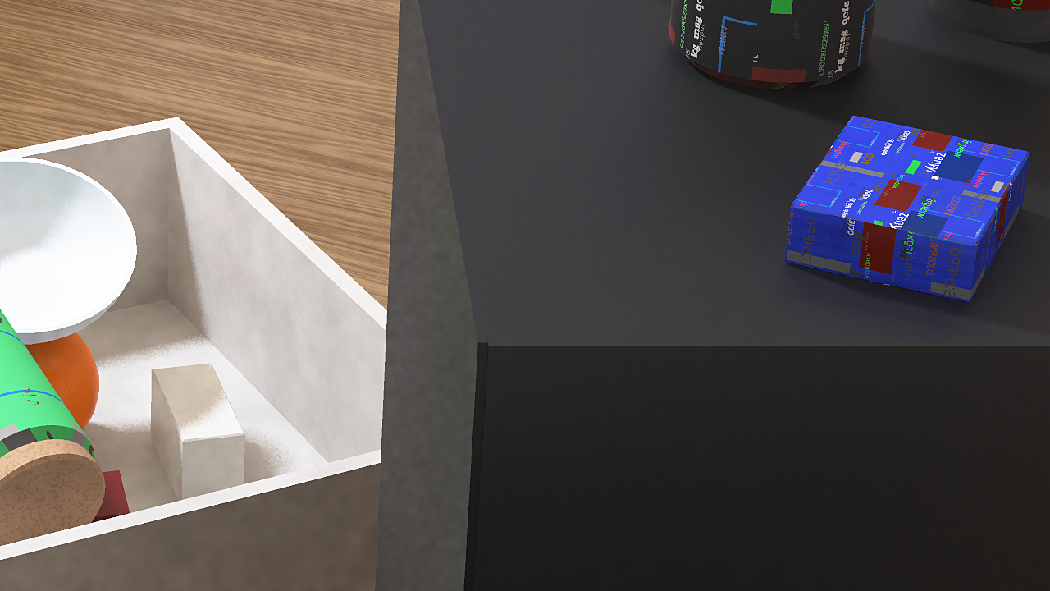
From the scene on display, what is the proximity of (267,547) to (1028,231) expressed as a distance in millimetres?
558

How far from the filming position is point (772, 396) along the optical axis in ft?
4.14

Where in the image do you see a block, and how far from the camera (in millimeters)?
(196, 430), 1940 millimeters

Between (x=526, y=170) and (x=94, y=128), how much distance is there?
3098 mm

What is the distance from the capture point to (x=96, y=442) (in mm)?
2011

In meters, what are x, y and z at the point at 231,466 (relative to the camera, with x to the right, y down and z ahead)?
(-0.162, 0.095, 1.948)

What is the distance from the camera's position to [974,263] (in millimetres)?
1280

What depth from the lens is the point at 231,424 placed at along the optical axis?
1947mm

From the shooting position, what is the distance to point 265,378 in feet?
6.75

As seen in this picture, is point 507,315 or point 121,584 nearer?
point 507,315

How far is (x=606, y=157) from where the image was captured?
54.18 inches

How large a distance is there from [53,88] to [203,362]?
246.0 centimetres

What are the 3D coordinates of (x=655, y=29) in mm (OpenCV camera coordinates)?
(55, -112, 1485)

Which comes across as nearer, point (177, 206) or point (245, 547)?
point (245, 547)

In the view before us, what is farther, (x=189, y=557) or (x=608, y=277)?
(x=189, y=557)

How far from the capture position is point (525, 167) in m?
1.36

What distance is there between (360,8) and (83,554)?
3.10 metres

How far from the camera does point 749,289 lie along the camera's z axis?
128.8 centimetres
